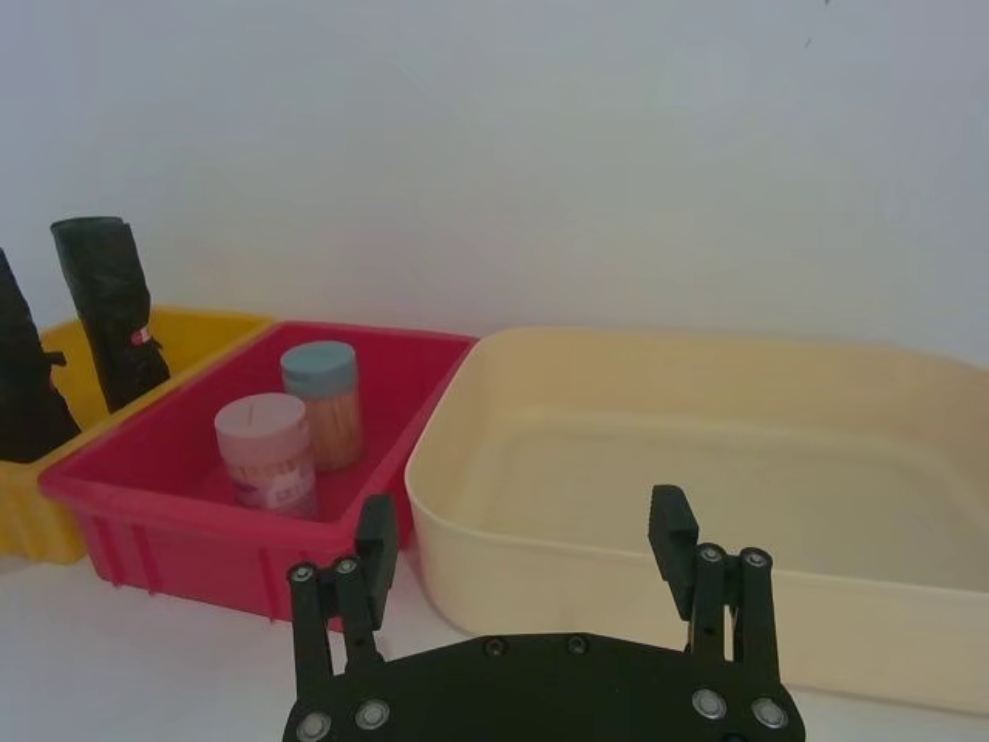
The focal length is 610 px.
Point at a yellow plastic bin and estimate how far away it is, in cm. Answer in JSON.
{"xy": [39, 532], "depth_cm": 34.2}
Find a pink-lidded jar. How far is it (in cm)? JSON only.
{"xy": [263, 428], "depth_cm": 33.2}
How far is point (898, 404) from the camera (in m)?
0.46
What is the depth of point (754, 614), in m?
0.13
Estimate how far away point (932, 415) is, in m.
0.45
